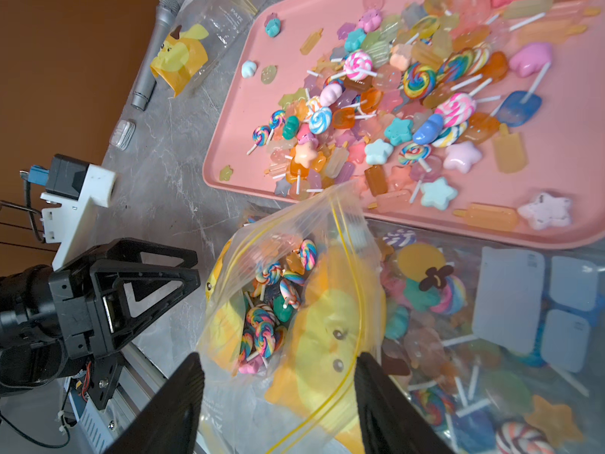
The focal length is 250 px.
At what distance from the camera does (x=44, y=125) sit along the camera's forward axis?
490 mm

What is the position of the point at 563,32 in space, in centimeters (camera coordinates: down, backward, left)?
(-13.3, -20.3, -19.0)

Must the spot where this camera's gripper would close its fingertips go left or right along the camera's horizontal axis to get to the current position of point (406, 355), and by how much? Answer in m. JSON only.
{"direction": "right", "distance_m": 0.079}

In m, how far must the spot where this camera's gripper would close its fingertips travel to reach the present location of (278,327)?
0.136

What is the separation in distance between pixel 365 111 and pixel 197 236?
25.3 centimetres

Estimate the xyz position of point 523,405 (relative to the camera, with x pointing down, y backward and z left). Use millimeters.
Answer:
(96, -164, -127)

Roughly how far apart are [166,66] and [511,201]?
467 millimetres

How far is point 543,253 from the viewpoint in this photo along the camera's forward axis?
177 millimetres

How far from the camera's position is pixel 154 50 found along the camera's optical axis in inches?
19.88

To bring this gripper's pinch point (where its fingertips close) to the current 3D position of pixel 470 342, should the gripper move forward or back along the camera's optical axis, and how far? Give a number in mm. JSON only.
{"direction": "forward", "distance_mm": 75}

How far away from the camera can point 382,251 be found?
20.1 centimetres

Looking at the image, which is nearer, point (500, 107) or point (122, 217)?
point (500, 107)

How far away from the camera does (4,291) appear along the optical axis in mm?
184

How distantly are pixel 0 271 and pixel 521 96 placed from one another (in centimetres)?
87.0

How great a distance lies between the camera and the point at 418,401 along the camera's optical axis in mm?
183

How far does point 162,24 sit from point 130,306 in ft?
1.884

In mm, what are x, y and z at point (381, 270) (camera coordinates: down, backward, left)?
(30, -195, -57)

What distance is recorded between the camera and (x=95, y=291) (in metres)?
0.178

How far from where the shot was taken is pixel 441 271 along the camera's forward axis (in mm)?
181

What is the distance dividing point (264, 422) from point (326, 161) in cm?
23.8

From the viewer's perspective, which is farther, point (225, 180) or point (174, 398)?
point (225, 180)

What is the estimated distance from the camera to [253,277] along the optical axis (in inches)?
8.67

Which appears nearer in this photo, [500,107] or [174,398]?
[174,398]

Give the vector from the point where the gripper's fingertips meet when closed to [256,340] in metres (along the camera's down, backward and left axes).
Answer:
(0.046, -0.130, 0.033)

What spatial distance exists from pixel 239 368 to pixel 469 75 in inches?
11.95

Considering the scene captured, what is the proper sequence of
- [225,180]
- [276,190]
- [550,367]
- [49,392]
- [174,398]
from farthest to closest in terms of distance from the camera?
[49,392], [225,180], [276,190], [550,367], [174,398]

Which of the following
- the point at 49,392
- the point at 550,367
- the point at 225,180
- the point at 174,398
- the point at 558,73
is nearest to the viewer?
the point at 174,398
